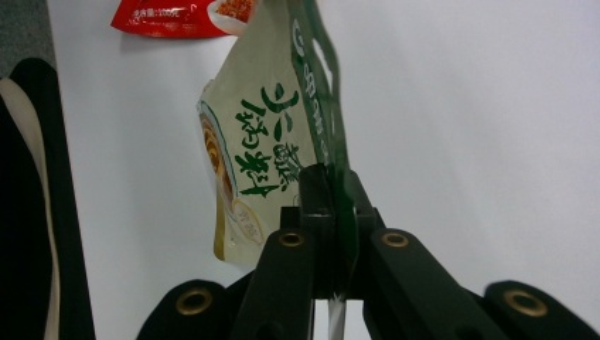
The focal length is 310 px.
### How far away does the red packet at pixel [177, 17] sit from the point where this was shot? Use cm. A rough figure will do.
24

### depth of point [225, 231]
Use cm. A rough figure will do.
21

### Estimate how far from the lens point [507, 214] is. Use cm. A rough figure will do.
23

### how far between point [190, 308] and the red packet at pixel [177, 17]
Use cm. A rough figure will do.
25

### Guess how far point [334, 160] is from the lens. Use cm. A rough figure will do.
9

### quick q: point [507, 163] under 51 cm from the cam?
yes

